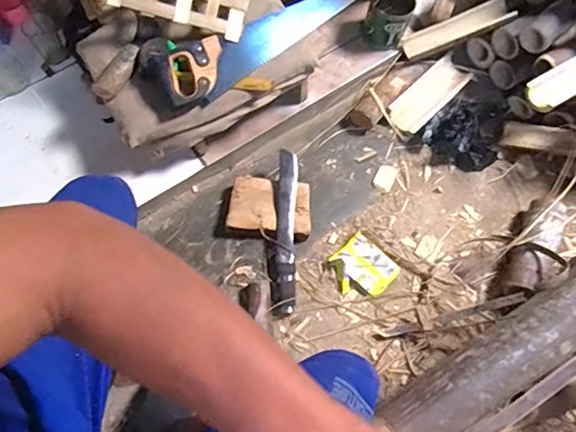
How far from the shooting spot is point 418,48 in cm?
110.2

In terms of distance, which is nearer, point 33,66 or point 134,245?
point 134,245

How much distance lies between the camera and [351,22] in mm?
1137

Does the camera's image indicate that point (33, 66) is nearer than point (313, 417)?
No

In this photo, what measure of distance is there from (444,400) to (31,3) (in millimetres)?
1158

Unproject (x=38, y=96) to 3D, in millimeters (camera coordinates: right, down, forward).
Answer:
(-562, -270, 1083)

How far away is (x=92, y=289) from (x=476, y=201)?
3.134 feet

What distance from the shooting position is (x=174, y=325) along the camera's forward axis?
0.952 feet

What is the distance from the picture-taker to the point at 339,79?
1113 millimetres

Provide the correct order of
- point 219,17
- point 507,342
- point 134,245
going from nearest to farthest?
point 134,245 → point 507,342 → point 219,17

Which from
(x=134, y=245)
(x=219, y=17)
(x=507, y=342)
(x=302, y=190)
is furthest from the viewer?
(x=302, y=190)

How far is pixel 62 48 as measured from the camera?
1104 mm

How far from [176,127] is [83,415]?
0.540 meters

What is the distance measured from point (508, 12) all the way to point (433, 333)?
0.694 meters

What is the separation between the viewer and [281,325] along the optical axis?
0.974 m

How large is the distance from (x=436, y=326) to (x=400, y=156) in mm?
373

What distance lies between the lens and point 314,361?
61.9cm

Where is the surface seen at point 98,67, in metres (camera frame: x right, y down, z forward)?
(-0.380, -0.299, 0.960)

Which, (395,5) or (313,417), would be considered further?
(395,5)

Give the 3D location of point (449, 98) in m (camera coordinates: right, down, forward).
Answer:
(0.366, -0.268, 1.117)

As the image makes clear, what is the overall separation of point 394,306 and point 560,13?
0.685 meters

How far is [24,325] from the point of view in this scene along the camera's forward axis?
250mm

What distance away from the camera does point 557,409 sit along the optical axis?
912 millimetres
